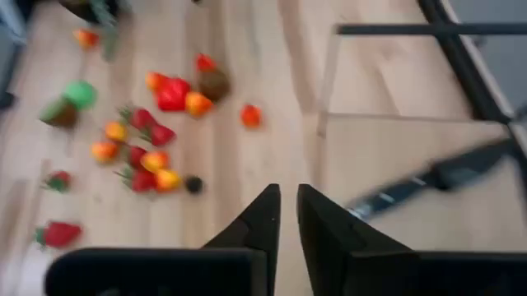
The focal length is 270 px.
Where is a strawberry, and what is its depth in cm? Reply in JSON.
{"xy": [58, 235], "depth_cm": 33.3}
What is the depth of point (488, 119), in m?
0.335
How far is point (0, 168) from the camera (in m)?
0.410
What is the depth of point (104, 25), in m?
0.479
